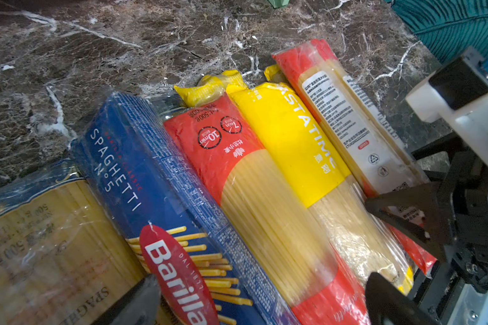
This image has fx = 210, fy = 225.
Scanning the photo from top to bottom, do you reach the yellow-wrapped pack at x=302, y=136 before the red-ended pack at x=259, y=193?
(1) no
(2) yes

(2) yes

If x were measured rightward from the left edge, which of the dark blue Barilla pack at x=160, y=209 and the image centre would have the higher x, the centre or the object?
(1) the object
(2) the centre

(2) the centre

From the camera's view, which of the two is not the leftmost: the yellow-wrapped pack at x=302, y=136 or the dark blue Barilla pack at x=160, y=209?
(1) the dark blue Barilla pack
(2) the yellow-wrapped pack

(2) the yellow-wrapped pack

